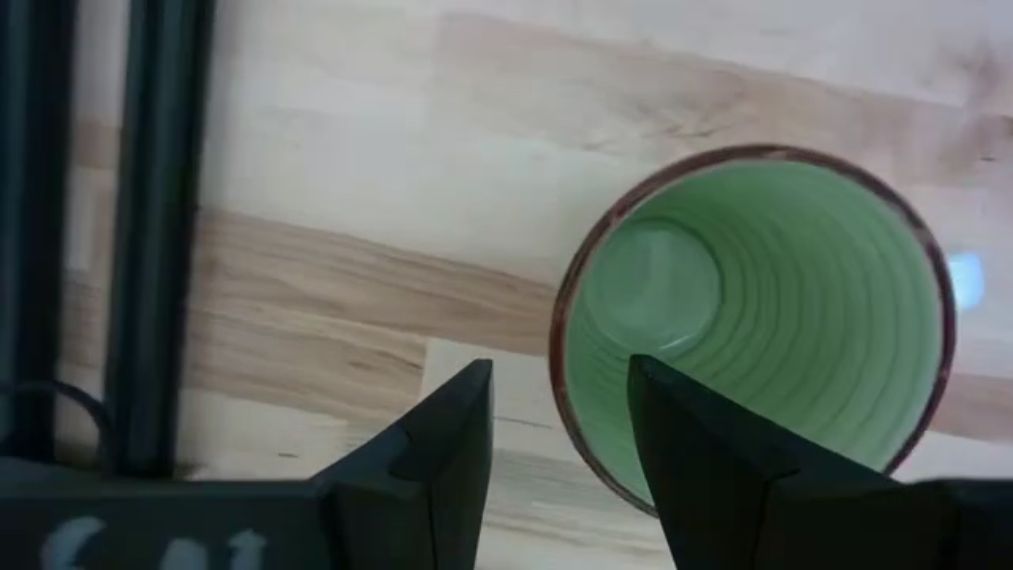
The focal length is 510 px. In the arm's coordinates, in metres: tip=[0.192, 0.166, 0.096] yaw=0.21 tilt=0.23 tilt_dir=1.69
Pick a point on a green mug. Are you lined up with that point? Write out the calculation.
Green mug: at (757, 271)
Spot straight below the gripper: (556, 371)
Gap right in the picture ~ 0.079 m
Gap up in the picture ~ 0.016 m
Picture right, in the arm's axes = (cos(yaw), sin(yaw)) = (cos(0.21), sin(0.21)) = (0.978, 0.208)
Picture up, in the arm's axes = (-sin(yaw), cos(yaw)) = (-0.208, 0.978)
Move = gap right * picture right + gap up * picture up = 0.079 * (0.978, 0.208) + 0.016 * (-0.208, 0.978) = (0.074, 0.032) m
Goal = tip + move = (0.192, 0.166) + (0.074, 0.032) = (0.266, 0.198) m
Length of the move = sqrt(0.074**2 + 0.032**2) = 0.081 m
Lined up (within 0.02 m)? 0.081 >= 0.02, so no
